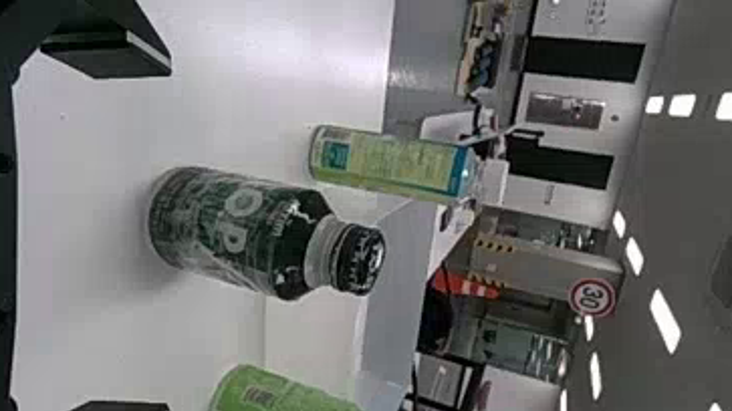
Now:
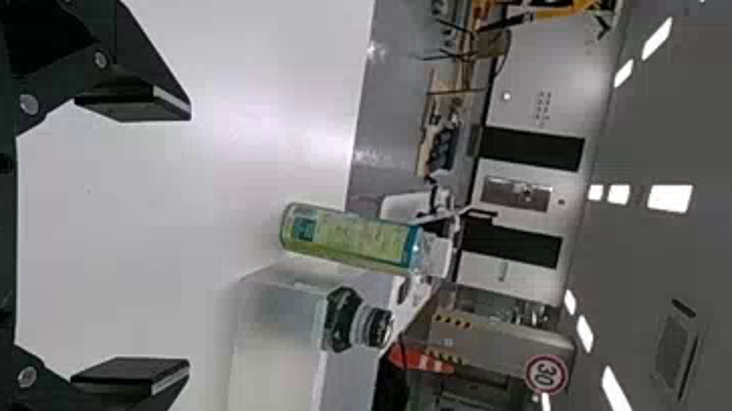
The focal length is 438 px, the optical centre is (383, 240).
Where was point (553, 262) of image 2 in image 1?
[603, 183]
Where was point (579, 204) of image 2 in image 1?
[635, 119]
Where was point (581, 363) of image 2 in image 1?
[629, 286]
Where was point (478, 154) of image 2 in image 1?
[524, 68]
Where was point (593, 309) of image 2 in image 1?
[645, 231]
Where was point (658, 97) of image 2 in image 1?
out of view
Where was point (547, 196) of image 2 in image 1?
[599, 112]
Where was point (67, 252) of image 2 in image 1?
[46, 194]
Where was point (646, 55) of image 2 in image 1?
out of view
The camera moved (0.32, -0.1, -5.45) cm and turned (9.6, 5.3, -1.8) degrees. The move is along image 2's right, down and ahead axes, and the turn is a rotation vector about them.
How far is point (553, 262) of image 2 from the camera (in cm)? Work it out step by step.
Same point in image 1: (603, 183)
Lens distortion: small
Without the rotation = (603, 183) rotated by (-9.6, -5.3, 1.8) degrees = (554, 264)
Disparity in y = 264 - 262 = 2 px, too small to triangulate
Estimated depth ≈ 876.5 cm
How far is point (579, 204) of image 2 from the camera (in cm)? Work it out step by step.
Same point in image 1: (635, 119)
Lens distortion: small
Without the rotation = (635, 119) rotated by (-9.6, -5.3, 1.8) degrees = (580, 206)
Disparity in y = 206 - 204 = 2 px, too small to triangulate
Estimated depth ≈ 843.4 cm
